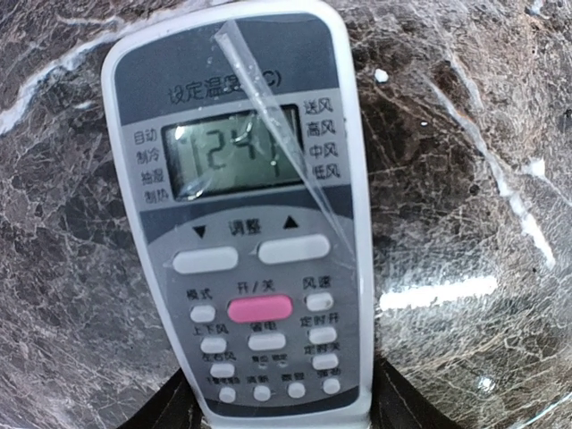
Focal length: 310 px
greater camera distance (the point at (130,332), the point at (207,39)): the point at (130,332)
estimated depth of the point at (44,88): 68mm
estimated 3D distance, the point at (314,392) to the point at (130,332): 63mm
camera depth of the point at (314,392): 74mm
